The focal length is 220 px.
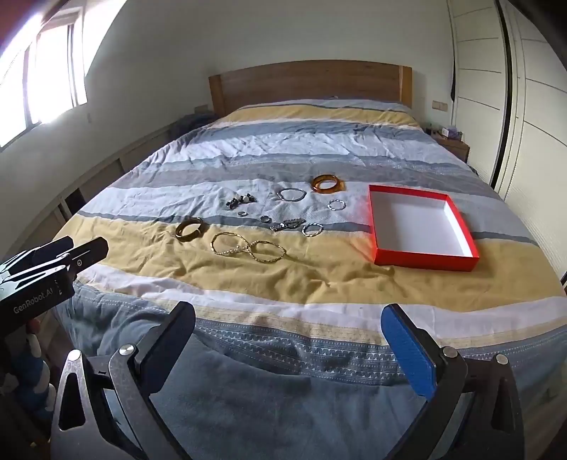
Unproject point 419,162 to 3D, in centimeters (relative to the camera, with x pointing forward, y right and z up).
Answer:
(66.9, 48.4, 29.3)

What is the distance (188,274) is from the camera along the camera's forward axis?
35.5cm

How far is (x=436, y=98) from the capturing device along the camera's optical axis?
1.347 m

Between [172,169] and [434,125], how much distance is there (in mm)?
2165

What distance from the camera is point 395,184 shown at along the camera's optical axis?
519 mm

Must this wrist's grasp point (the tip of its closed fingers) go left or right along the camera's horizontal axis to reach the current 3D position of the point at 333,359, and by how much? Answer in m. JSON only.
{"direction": "right", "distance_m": 0.050}

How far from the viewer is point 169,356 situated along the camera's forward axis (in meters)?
0.073

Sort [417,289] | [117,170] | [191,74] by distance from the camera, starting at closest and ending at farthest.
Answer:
1. [417,289]
2. [117,170]
3. [191,74]

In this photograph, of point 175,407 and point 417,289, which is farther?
point 417,289

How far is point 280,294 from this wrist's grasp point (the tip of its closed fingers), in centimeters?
19.1

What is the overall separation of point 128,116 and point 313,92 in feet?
5.298

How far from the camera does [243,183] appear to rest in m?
0.590

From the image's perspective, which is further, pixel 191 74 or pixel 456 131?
pixel 191 74

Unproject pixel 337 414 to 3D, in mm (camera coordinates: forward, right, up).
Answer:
(163, 49, -174)

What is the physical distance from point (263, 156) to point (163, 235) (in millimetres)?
495

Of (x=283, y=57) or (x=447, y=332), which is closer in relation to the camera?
(x=447, y=332)

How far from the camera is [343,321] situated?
26.0 centimetres

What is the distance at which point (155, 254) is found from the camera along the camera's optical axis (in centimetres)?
39.8

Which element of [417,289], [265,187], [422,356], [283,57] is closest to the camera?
[422,356]

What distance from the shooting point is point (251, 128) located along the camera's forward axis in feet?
3.992

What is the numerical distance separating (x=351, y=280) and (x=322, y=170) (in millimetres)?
407

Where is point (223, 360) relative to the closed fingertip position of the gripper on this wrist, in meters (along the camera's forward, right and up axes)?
(0.067, -0.069, -0.088)

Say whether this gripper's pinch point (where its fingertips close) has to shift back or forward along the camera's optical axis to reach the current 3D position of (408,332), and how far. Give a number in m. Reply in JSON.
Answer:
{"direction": "back", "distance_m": 0.053}

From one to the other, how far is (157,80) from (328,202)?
2169 mm

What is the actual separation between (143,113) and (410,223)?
2.142 m

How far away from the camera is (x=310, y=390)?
0.613 feet

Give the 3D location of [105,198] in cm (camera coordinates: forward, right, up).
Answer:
(65.6, -75.5, 17.6)
